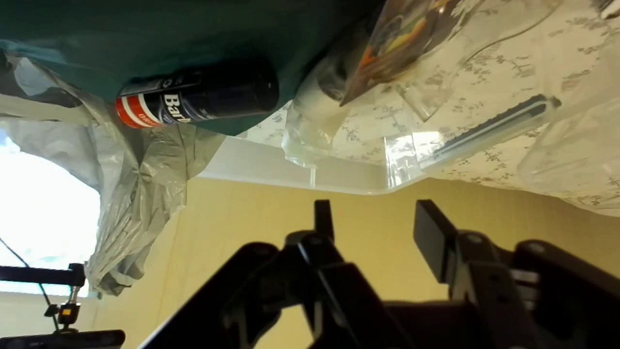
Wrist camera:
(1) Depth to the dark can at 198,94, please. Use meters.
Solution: 0.240 m
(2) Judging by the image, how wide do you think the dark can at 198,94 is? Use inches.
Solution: 1.5 in
